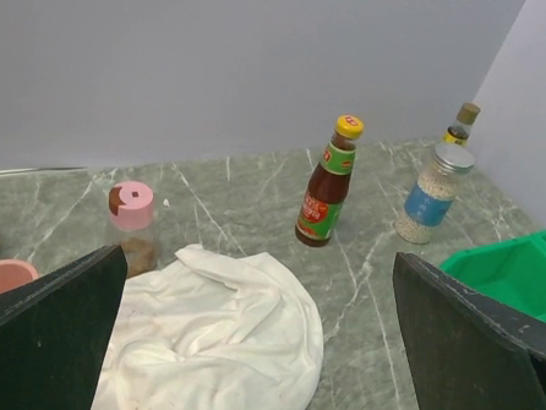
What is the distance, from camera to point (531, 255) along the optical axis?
2.104 feet

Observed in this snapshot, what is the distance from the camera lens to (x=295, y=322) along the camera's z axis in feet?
1.812

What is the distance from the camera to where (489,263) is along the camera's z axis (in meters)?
0.647

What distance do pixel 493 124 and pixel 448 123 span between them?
0.088 m

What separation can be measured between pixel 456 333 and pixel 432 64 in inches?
32.50

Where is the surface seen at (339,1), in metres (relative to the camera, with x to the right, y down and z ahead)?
(0.096, -0.292, 0.684)

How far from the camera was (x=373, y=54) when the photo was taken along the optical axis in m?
0.772

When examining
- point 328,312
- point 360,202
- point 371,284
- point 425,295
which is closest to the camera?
point 425,295

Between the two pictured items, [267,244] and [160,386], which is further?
[267,244]

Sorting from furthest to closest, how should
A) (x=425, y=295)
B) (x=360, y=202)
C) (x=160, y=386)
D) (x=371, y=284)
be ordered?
(x=360, y=202)
(x=371, y=284)
(x=160, y=386)
(x=425, y=295)

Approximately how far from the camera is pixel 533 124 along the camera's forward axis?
32.88 inches

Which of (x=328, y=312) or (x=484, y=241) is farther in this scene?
(x=484, y=241)

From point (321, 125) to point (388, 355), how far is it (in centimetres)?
41.9

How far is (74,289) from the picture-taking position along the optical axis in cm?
11.4

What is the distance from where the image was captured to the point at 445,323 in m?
0.103

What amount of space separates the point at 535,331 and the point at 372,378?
0.484 m

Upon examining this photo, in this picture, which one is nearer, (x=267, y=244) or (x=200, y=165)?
(x=267, y=244)

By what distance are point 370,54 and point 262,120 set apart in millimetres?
204

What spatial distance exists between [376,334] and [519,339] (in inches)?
20.58

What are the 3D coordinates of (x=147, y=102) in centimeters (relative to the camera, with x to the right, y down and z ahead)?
(-17.7, -14.5, 67.8)

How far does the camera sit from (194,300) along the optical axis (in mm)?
551

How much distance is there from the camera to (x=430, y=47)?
808 millimetres

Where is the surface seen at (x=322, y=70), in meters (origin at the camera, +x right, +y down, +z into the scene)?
(0.078, -0.212, 0.753)
